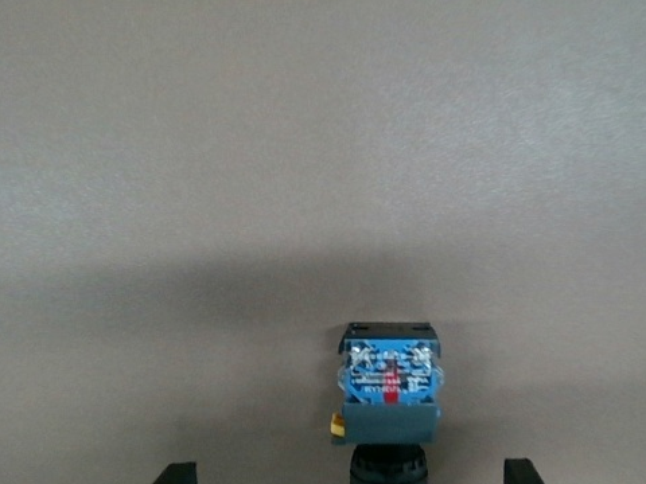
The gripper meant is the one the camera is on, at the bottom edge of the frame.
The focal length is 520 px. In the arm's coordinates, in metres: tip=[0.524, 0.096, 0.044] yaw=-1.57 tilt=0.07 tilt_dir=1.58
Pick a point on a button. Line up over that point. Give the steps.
Button: pixel (385, 401)
Where the gripper would land: (357, 445)
Offset right in the picture ≈ 0.010 m
Offset up in the picture ≈ 0.016 m
Picture right, in the arm's axes = (cos(yaw), sin(yaw)) = (cos(-1.57), sin(-1.57)) = (0.001, -1.000)
Picture up, in the arm's axes = (-sin(yaw), cos(yaw)) = (1.000, 0.001)
Move = offset right × picture right + offset up × picture up = 0.010 × (0.001, -1.000) + 0.016 × (1.000, 0.001) = (0.016, -0.010) m
Goal = tip + move = (0.524, 0.096) + (0.016, -0.010) = (0.540, 0.086) m
Distance to move = √(0.016² + (-0.010)²) = 0.019 m
Already lined up (within 0.02 m)? 0.019 < 0.02, so yes
